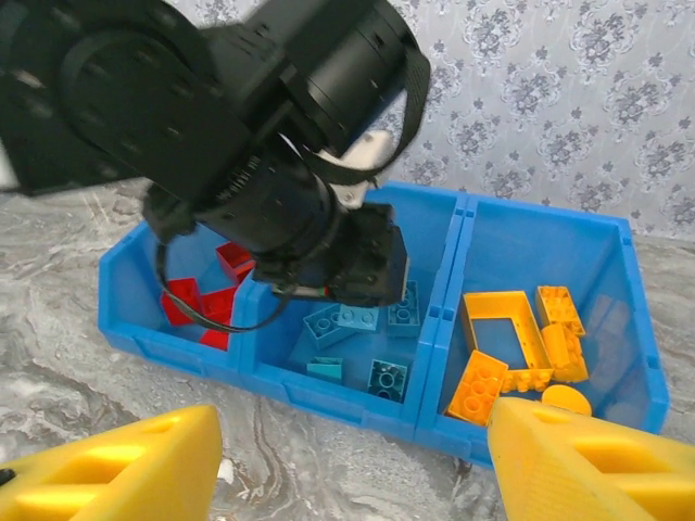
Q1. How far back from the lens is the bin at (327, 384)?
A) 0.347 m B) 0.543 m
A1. A

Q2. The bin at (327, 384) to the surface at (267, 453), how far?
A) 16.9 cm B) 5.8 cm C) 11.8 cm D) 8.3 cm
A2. D

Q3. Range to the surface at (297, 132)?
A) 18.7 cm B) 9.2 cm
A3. A

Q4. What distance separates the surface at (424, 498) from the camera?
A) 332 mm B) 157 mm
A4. A

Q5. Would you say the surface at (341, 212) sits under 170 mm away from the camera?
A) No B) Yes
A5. A

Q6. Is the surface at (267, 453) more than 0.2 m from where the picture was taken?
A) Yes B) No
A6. A

